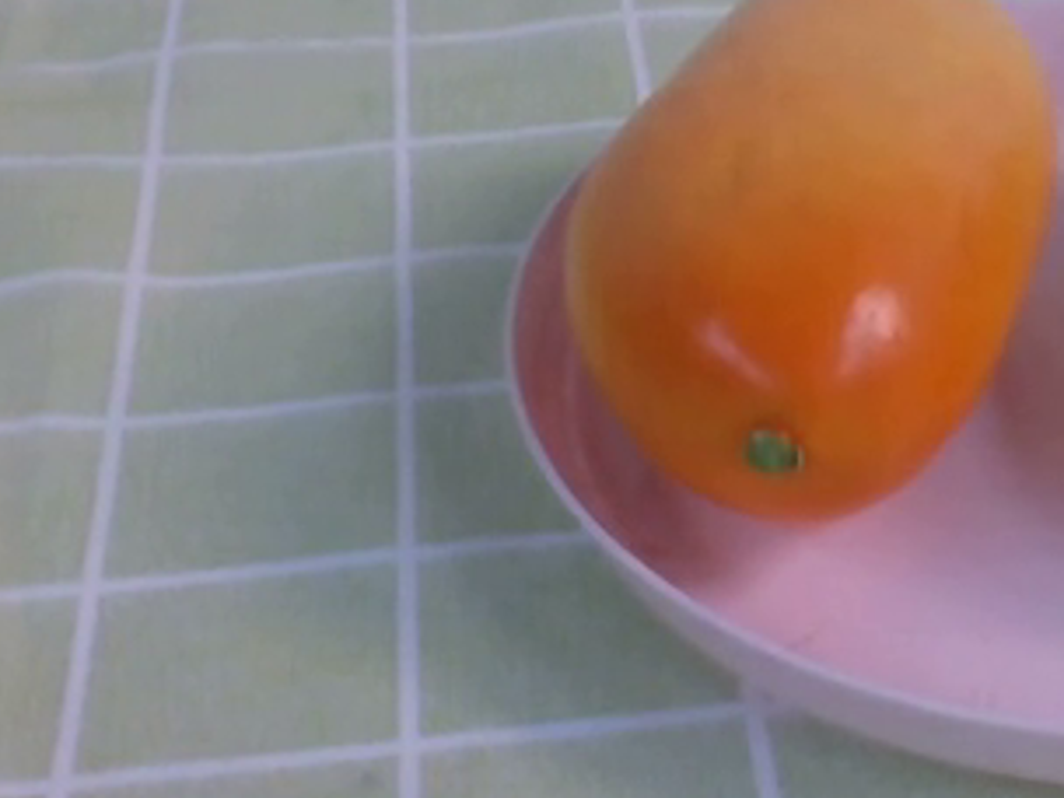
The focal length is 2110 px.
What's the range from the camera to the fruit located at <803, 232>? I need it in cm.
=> 28.6 cm
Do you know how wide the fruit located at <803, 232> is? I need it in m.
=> 0.085 m
